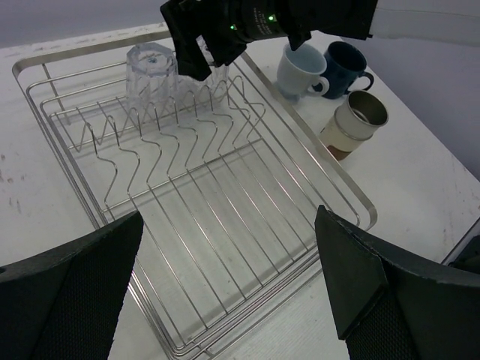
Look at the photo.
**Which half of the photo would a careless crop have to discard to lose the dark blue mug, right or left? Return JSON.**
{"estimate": "right"}

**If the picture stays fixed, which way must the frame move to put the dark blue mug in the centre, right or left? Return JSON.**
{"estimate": "right"}

